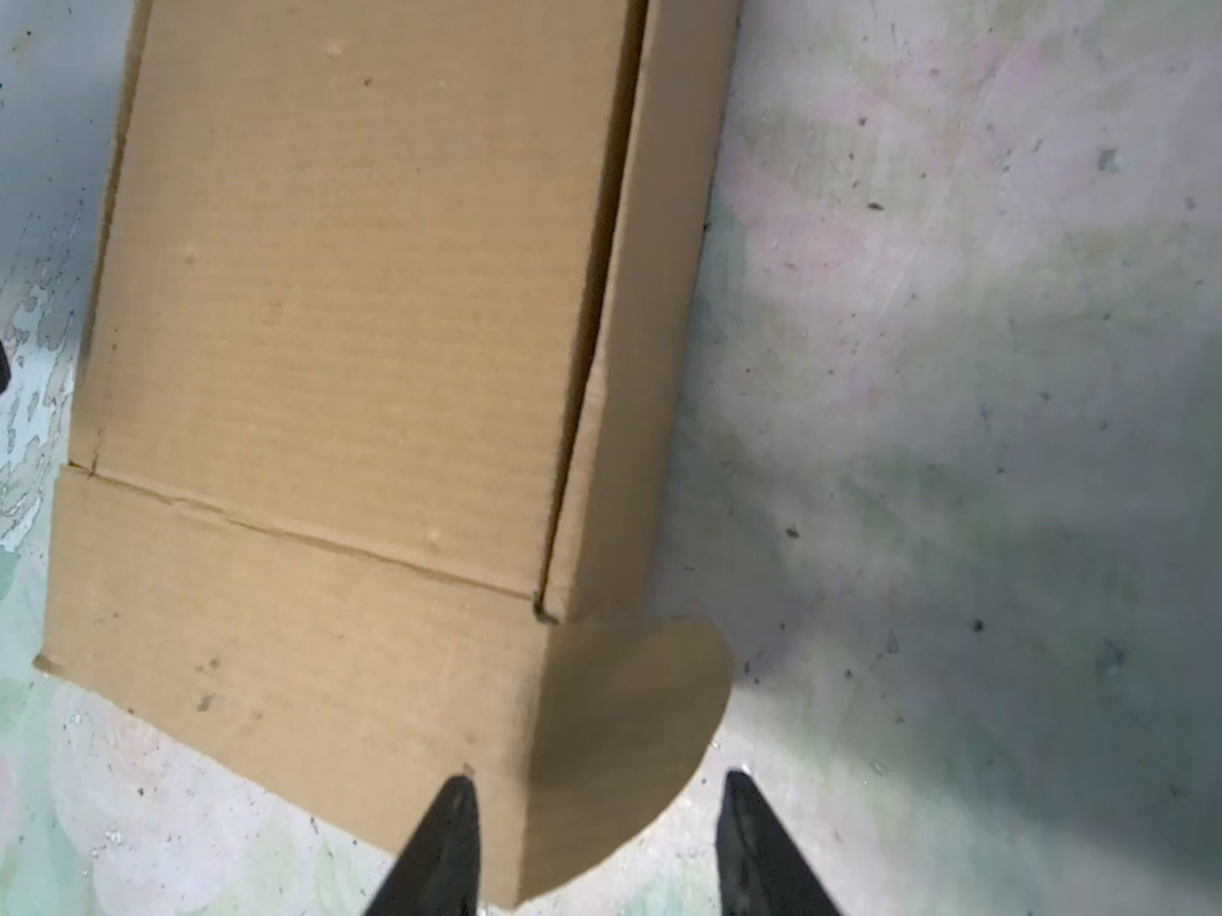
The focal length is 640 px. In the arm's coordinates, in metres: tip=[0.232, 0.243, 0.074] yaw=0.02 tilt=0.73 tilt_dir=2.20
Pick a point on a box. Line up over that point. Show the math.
Box: pixel (355, 517)
Spot straight below the gripper: (682, 718)
Offset right in the picture ≈ -0.050 m
Offset up in the picture ≈ 0.041 m
Picture right, in the arm's axes = (cos(yaw), sin(yaw)) = (cos(0.02), sin(0.02)) = (1.000, 0.020)
Picture up, in the arm's axes = (-sin(yaw), cos(yaw)) = (-0.020, 1.000)
Move = offset right × picture right + offset up × picture up = -0.050 × (1.000, 0.020) + 0.041 × (-0.020, 1.000) = (-0.051, 0.040) m
New position = tip + move = (0.232, 0.243) + (-0.051, 0.040) = (0.181, 0.283) m
Length of the move = √((-0.051)² + 0.040²) = 0.065 m
Lined up already (within 0.02 m)? 0.065 ≥ 0.02, so no
